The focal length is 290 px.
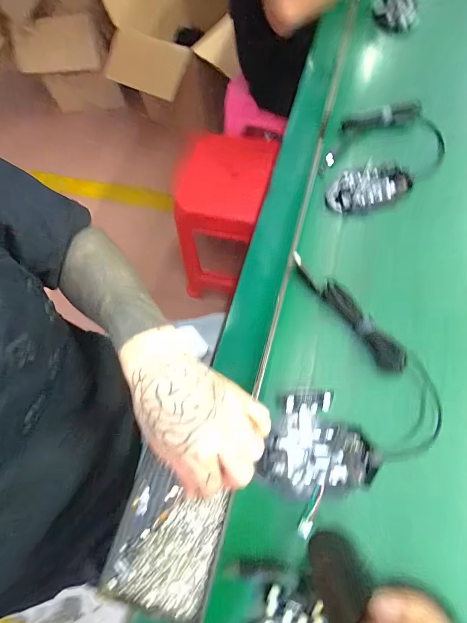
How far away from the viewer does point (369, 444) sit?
0.907 ft

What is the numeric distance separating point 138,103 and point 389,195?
170.1 cm

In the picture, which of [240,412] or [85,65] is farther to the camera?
[85,65]

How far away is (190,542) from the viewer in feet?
0.824

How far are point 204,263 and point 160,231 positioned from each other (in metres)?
0.516

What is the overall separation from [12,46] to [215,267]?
199.2 centimetres

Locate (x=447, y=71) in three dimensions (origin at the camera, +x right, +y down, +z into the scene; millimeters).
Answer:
(880, -990, 1182)

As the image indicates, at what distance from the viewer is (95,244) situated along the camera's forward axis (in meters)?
0.309

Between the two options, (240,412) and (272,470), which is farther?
(272,470)

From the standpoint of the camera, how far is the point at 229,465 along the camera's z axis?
0.214 meters

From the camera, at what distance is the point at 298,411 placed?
0.293 m

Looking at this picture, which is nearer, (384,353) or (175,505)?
(175,505)

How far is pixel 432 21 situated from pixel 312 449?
149.2cm

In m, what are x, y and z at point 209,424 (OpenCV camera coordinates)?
(-0.017, 0.082, 0.209)

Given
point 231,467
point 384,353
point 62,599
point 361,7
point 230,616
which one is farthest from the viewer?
point 62,599

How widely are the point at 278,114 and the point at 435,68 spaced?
0.790 meters

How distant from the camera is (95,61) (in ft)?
4.853

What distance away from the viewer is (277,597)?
0.241 m

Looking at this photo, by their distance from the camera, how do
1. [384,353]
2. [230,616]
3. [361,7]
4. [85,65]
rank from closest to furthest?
[230,616], [384,353], [361,7], [85,65]

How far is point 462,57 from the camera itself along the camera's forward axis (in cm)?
113.5

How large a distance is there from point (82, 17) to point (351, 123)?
176.3 cm

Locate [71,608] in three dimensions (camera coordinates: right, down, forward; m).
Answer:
(-0.486, 0.891, 0.859)

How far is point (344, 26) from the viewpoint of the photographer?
0.542 m
